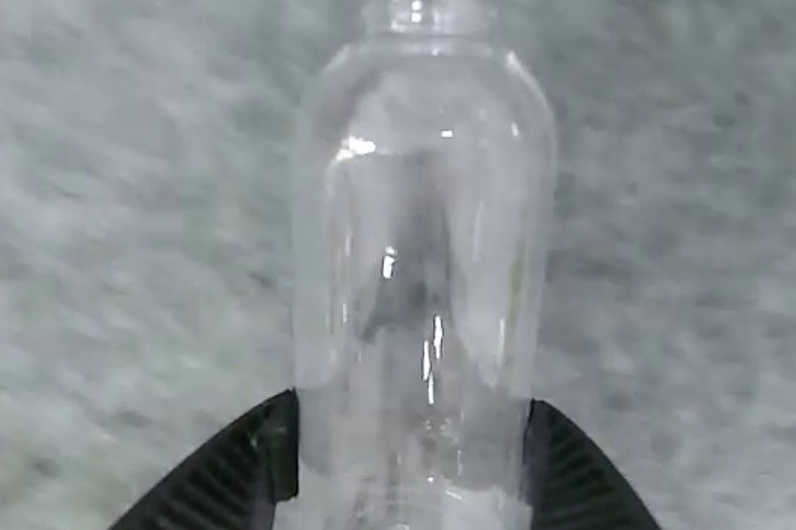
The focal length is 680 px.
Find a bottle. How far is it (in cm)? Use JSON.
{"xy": [425, 190], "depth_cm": 11.5}
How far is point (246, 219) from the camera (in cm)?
13.3
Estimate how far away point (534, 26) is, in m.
0.121
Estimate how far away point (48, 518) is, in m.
0.159
